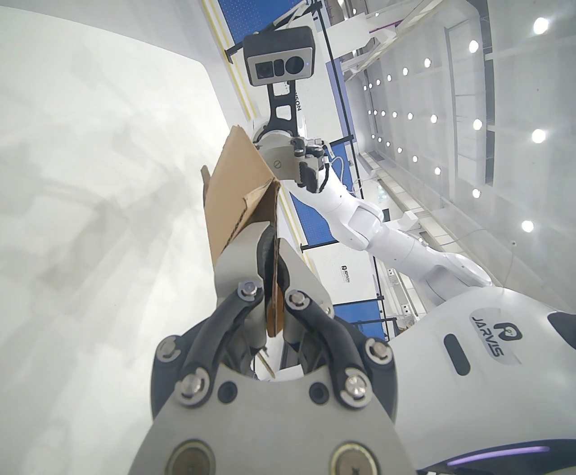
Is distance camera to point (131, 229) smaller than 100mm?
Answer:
No
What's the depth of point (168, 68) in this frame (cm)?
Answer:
It's about 42.0cm away.
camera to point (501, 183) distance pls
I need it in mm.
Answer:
Point (501, 183) sits about 3563mm away.
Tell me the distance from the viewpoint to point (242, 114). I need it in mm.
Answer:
Depth: 2501mm.
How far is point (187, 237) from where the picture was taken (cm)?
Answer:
That's 38.8cm.
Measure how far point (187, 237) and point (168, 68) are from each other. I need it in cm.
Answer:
approx 35.5cm
